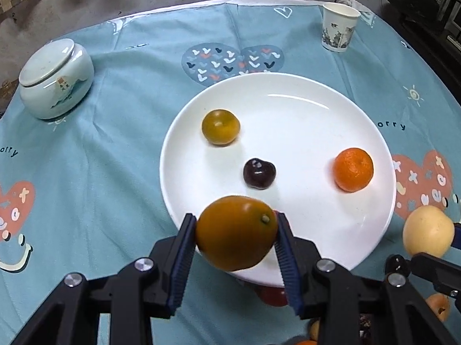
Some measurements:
If the lidded ceramic jar seen at (55, 80) were knocked directly away from the dark cherry seen at (259, 174), would it slide toward the right or left edge of the picture?
Left
With y pointing up, when moving the mouse from the paper cup seen at (338, 27) to the yellow-green citrus seen at (221, 127), is the vertical offset negative or positive?
Negative
If this photo were flipped left-to-right, on which side would the tangerine seen at (353, 170) appear, right or left?
Left
A horizontal line sweeps down the photo from the top edge. Which of the tangerine seen at (353, 170) or the pale yellow pear-like fruit seen at (427, 231) does it touch first?
The tangerine
Reading this image like a line of English text, which would you reach first, the lidded ceramic jar seen at (55, 80) or the paper cup seen at (338, 27)?
The lidded ceramic jar
Someone says the greenish-orange citrus seen at (236, 231) is nearer to the camera than the paper cup seen at (338, 27). Are they right?
Yes
